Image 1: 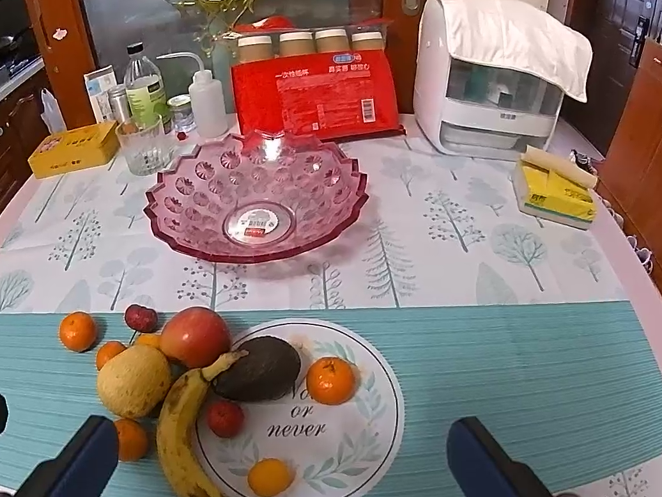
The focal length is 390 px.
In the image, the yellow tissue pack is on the left.
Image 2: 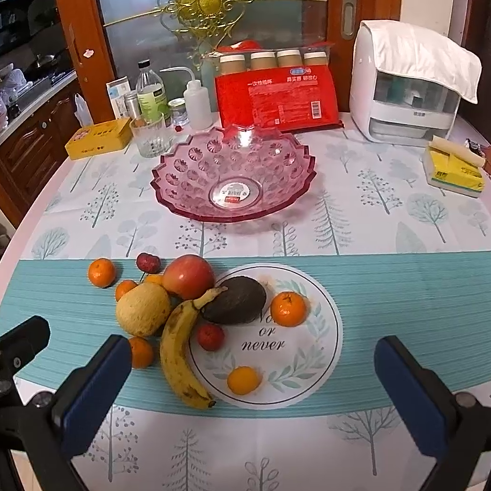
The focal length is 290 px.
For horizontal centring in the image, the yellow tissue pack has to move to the right.
